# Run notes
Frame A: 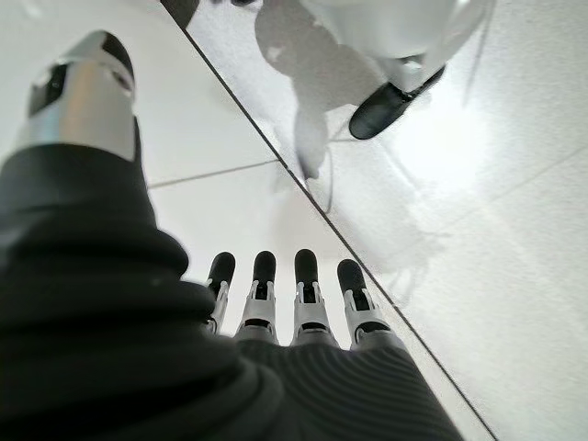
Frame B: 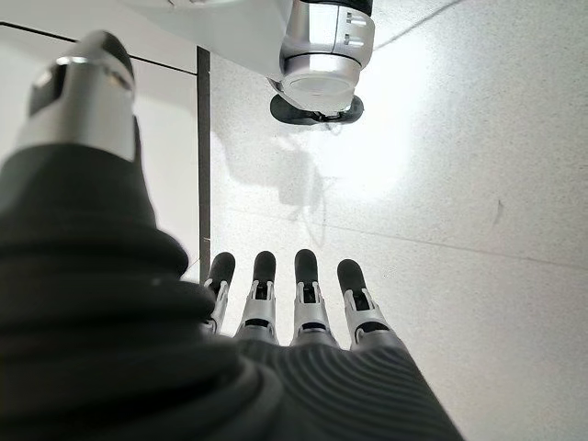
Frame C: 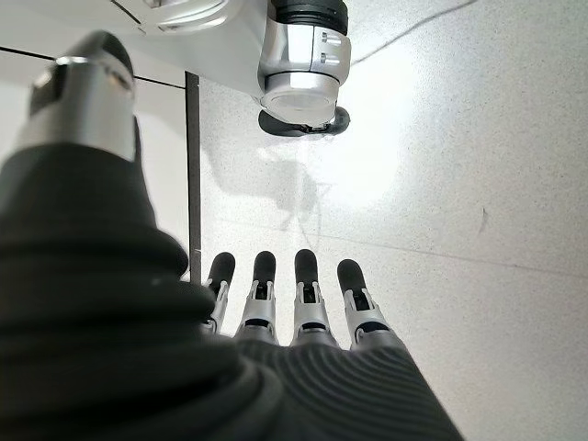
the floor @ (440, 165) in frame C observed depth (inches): 23.6
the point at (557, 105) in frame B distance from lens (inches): 20.9
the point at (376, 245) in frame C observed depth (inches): 26.6
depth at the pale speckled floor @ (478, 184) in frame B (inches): 23.6
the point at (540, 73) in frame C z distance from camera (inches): 20.7
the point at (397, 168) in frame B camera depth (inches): 24.4
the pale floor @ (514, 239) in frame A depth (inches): 21.7
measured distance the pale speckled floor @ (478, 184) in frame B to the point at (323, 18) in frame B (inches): 20.8
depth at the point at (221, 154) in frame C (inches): 26.8
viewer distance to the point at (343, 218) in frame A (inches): 24.7
